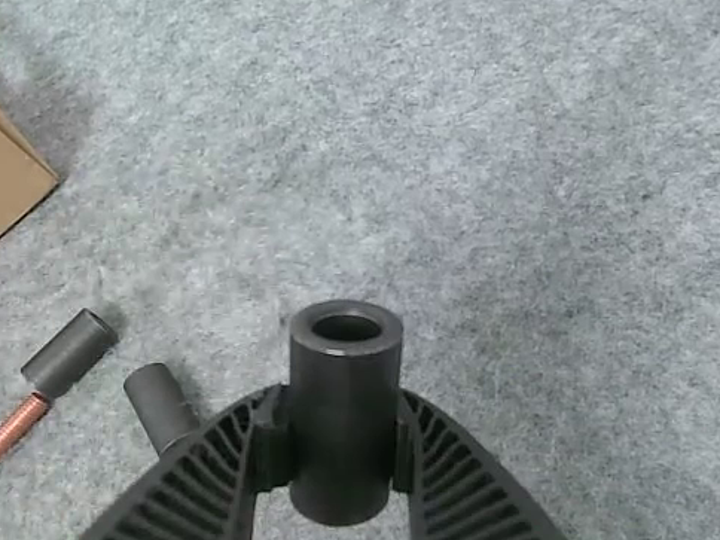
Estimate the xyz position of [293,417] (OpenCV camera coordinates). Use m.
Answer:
(-0.012, 0.027, 0.122)

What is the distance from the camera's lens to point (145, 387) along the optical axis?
0.248m

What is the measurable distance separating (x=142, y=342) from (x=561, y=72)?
21.0 centimetres

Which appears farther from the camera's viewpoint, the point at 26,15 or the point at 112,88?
the point at 26,15

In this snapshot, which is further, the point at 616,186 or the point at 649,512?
the point at 616,186

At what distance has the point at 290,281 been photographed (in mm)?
273

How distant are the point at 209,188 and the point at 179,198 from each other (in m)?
0.014

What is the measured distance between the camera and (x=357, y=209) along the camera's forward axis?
0.281 meters

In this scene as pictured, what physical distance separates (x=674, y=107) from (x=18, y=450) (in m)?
0.293

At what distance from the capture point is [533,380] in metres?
0.232

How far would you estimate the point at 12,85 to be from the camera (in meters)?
0.371

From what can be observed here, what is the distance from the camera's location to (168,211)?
0.304 m

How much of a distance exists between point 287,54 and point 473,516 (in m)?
0.280

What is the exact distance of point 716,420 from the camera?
0.212m

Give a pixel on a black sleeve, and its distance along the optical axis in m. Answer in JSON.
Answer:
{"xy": [345, 408], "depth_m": 0.115}

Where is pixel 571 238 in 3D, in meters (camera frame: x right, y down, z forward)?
(0.080, -0.012, 0.253)

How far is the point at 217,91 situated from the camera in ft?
1.087
